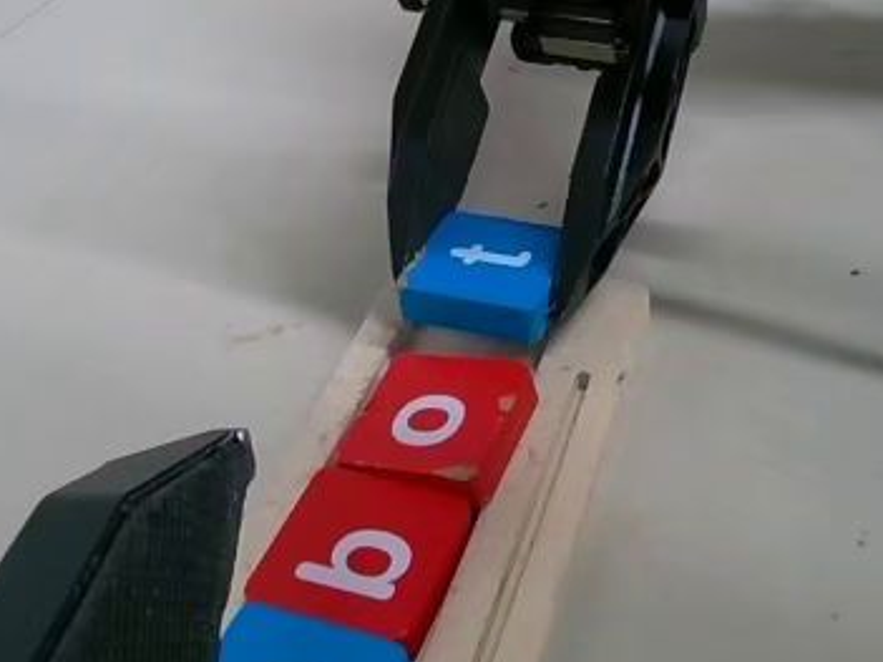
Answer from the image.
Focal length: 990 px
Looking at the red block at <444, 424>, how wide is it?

around 3.1cm

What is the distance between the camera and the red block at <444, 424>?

around 19.0cm

